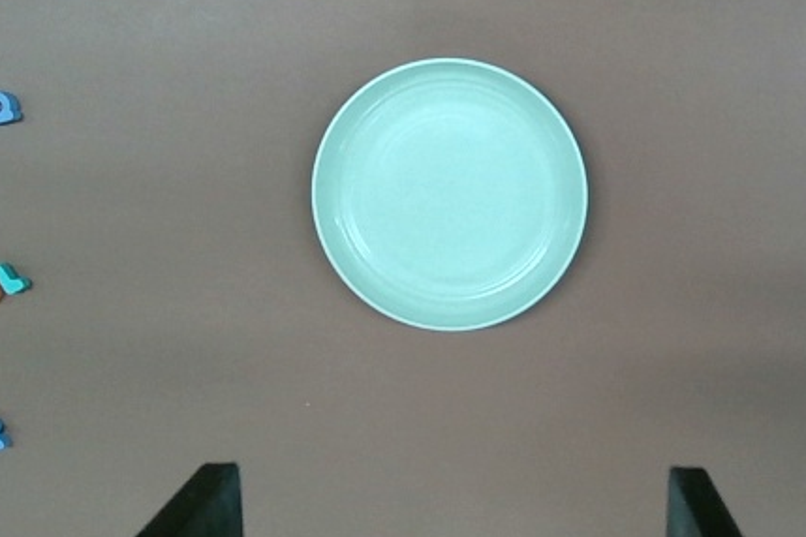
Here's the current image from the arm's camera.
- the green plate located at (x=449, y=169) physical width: 199mm
